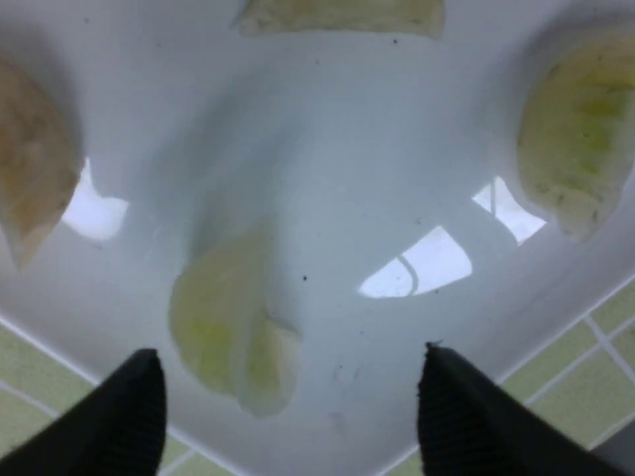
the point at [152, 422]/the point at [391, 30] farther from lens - the point at [391, 30]
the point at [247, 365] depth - 16.6 centimeters
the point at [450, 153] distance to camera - 16.4 centimeters
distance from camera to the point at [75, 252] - 14.9 centimeters
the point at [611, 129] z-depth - 15.2 centimeters
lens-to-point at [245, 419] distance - 17.7 centimeters
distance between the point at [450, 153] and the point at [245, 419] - 9.7 centimeters
